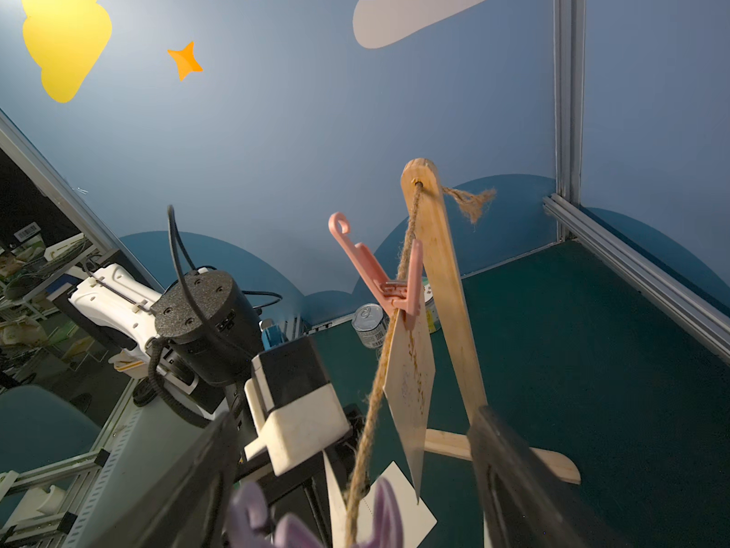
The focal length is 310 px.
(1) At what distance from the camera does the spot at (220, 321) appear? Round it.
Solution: Approximately 19 centimetres
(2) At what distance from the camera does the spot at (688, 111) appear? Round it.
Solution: Approximately 42 centimetres
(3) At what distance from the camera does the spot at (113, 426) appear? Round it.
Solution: Approximately 83 centimetres
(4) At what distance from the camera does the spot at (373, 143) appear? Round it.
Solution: Approximately 62 centimetres
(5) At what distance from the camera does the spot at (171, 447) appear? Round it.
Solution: Approximately 72 centimetres
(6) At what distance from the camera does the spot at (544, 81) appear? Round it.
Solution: Approximately 59 centimetres
